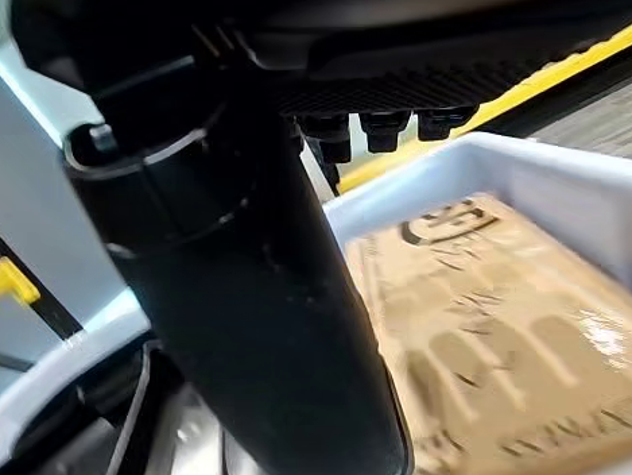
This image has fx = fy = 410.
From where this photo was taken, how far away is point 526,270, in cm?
Roughly 22.3 centimeters from the viewpoint.
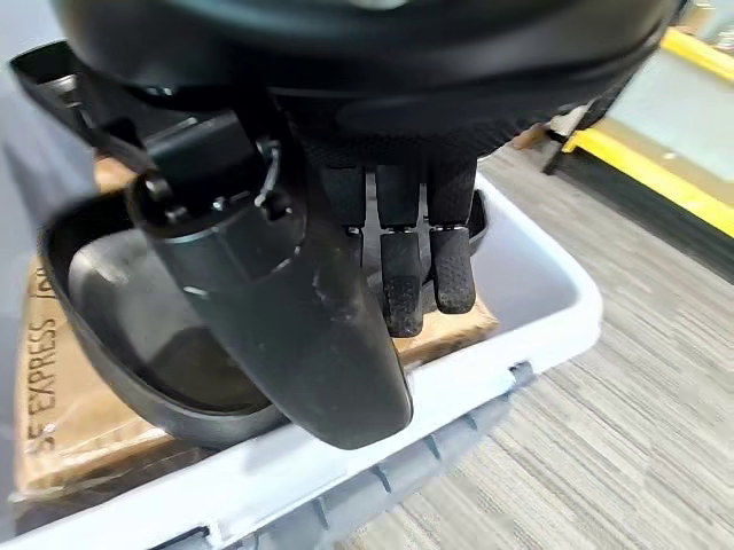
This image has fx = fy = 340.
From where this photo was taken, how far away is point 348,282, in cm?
Roughly 6.8 centimeters from the viewpoint.
